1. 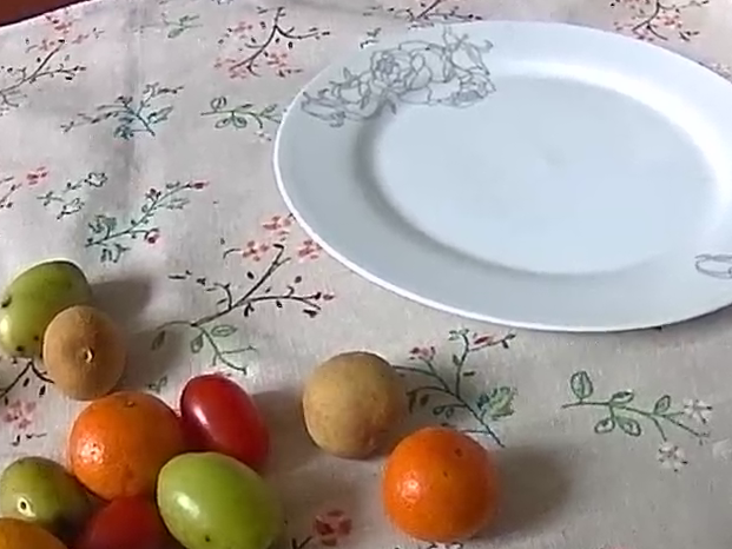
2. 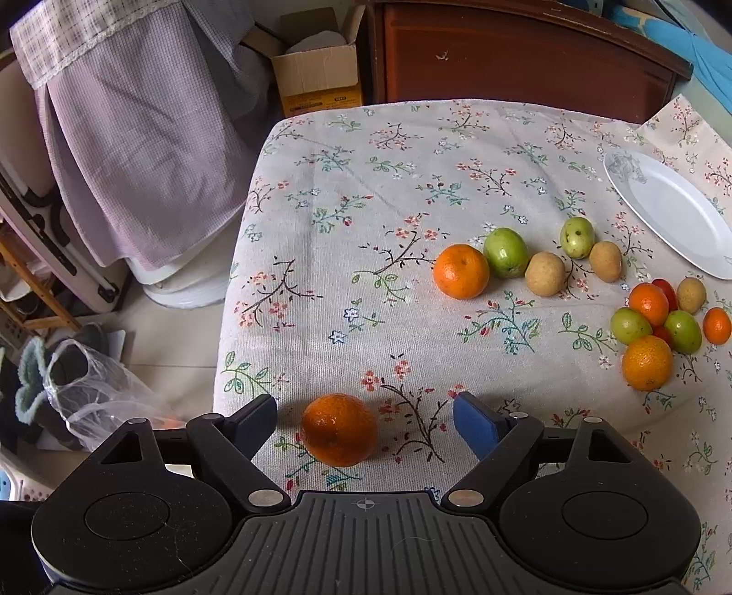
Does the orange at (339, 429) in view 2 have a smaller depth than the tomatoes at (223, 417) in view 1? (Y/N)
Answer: Y
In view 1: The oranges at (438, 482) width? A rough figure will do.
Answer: about 30 mm
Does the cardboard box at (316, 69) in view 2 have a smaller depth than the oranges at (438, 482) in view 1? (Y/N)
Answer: N
